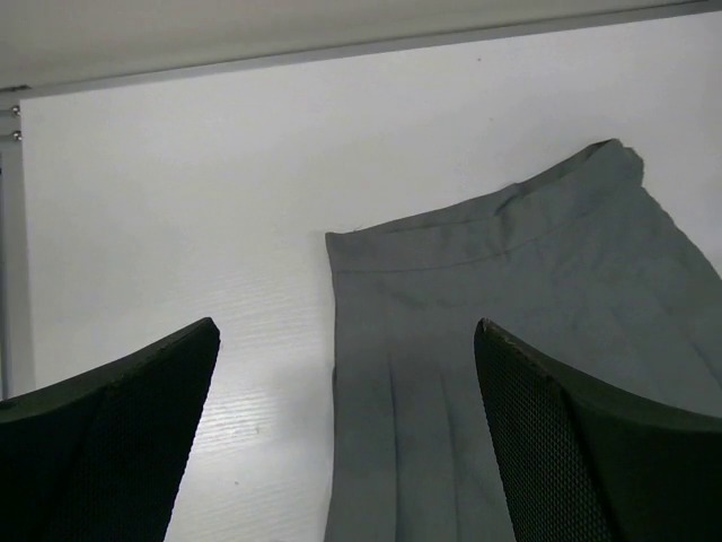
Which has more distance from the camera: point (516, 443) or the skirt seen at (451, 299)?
The skirt seen at (451, 299).
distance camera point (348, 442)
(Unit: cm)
About 38.1 cm.
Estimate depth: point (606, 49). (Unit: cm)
About 53.1 cm.
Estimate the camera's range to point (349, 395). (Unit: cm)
About 39.3 cm.
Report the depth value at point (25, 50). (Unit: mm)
About 426 mm.
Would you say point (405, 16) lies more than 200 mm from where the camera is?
Yes.
